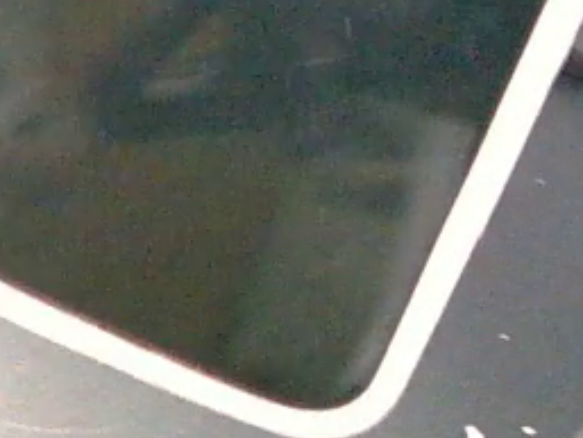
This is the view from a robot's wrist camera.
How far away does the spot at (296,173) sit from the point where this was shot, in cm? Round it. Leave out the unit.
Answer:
11
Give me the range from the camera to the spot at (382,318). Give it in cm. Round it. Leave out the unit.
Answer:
11
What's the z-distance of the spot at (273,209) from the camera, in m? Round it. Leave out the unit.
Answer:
0.11
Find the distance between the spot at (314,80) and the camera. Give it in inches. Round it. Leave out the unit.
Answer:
4
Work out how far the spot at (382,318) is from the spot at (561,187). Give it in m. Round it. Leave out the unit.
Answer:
0.26
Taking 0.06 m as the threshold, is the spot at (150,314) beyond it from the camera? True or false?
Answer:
true
